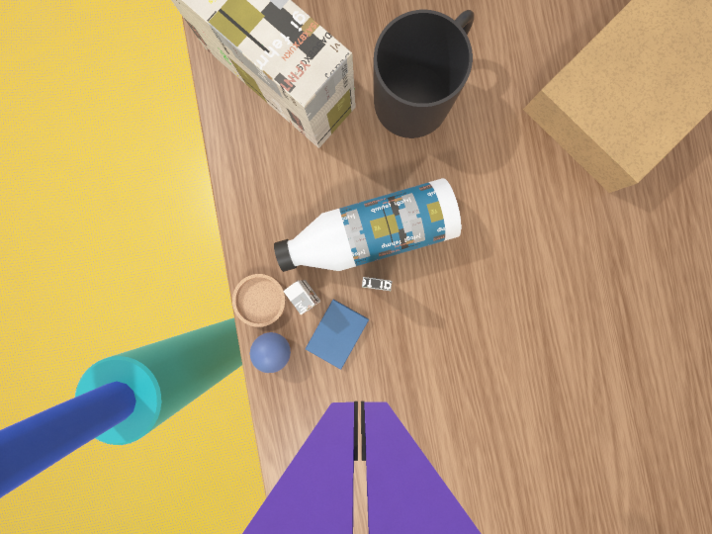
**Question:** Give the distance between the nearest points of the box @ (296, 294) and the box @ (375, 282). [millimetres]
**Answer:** 47

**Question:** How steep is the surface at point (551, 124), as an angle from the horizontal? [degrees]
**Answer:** 90

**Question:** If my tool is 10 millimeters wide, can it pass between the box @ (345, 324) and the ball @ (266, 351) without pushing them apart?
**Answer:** yep

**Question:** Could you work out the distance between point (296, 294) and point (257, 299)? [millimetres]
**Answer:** 69

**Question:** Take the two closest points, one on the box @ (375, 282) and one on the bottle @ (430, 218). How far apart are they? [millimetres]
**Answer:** 12

